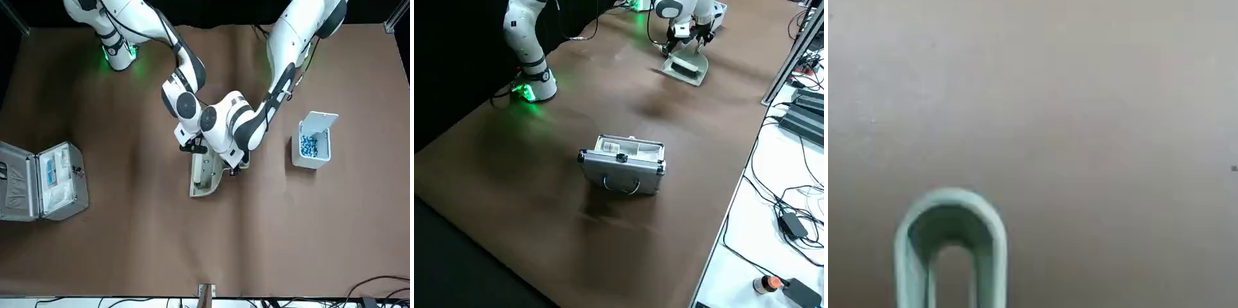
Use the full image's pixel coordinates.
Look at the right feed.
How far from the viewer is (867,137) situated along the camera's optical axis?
263 millimetres

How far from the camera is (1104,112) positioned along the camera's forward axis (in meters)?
0.282

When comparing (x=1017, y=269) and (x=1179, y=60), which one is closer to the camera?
(x=1017, y=269)

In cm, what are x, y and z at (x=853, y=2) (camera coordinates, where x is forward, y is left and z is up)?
(28.5, 10.1, 8.5)

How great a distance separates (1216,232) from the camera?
27.0 cm

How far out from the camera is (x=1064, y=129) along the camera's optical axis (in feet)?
0.908

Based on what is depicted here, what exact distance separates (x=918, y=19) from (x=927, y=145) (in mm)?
74

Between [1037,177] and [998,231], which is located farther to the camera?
[1037,177]

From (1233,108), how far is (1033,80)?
11.0 centimetres

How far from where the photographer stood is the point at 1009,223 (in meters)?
0.259

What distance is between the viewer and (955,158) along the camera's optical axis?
26.5cm

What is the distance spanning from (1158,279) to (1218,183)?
0.199ft

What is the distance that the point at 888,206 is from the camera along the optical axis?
25.4cm

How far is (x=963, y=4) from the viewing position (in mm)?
292

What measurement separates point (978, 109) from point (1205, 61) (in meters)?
0.129

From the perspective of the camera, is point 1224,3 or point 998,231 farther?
point 1224,3

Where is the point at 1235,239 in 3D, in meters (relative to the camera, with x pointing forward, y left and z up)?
(0.270, -0.103, -0.044)
